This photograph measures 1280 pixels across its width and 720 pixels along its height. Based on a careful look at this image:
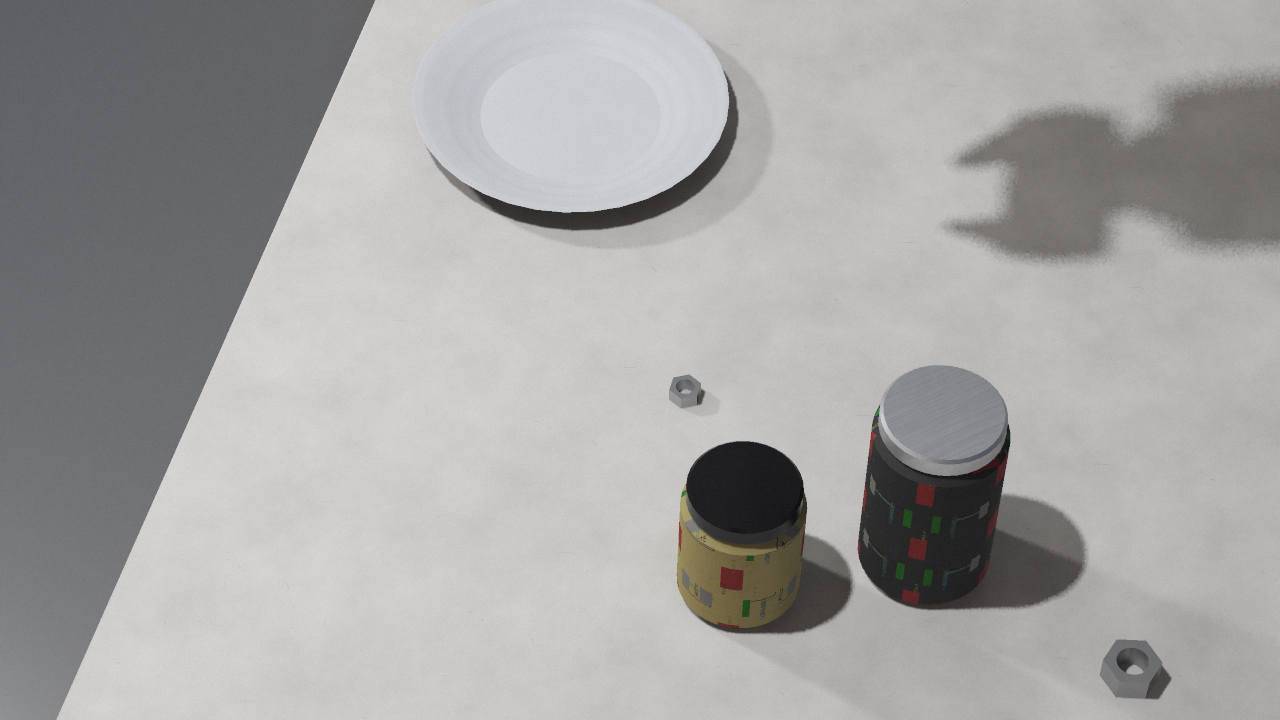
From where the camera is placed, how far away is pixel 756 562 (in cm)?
193.7

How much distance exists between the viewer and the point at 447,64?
2291 mm

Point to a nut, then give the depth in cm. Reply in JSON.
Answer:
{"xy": [1136, 657], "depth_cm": 197.8}

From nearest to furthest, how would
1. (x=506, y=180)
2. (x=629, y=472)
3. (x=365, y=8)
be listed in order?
(x=629, y=472) → (x=506, y=180) → (x=365, y=8)

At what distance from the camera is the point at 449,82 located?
7.492 feet

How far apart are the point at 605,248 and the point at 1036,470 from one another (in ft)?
1.125

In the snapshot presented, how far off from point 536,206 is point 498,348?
114 mm

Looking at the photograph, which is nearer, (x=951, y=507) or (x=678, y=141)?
(x=951, y=507)

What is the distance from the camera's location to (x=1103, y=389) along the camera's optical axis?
6.984ft

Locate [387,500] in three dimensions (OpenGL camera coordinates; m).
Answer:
(-0.164, -0.091, -2.056)

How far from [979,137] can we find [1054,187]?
0.228 ft

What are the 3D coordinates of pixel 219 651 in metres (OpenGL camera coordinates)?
(-0.262, -0.182, -1.977)

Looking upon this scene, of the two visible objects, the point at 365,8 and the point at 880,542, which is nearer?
the point at 880,542

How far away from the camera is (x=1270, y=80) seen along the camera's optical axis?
2322 millimetres

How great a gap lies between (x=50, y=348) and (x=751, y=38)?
0.882 m

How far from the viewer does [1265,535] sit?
2.052 meters

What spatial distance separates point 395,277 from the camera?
2.181 meters

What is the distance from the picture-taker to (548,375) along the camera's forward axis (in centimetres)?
212.7
